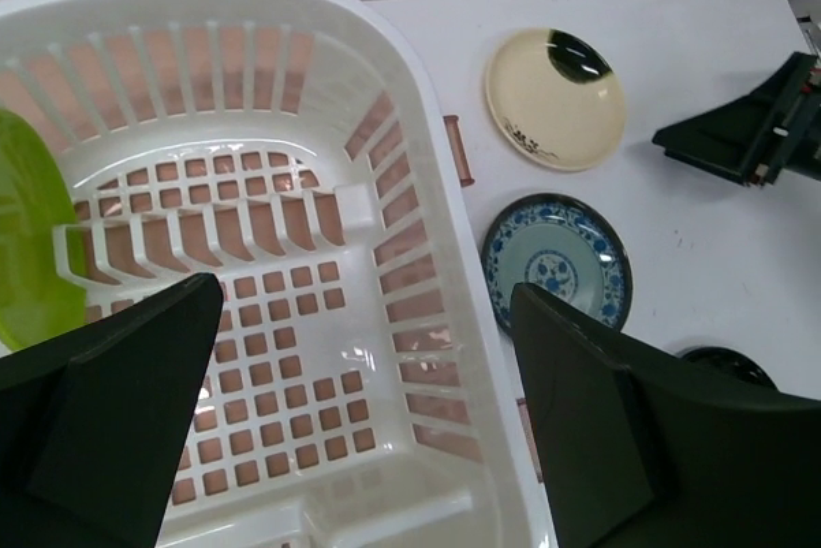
Q: From the tips of the fingers, how far forward along the approach axis is the lime green plate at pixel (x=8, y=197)? Give it in inches. Leave out the unit.
A: 4.5
Q: Do we move right or left to line up with the lime green plate?
A: left
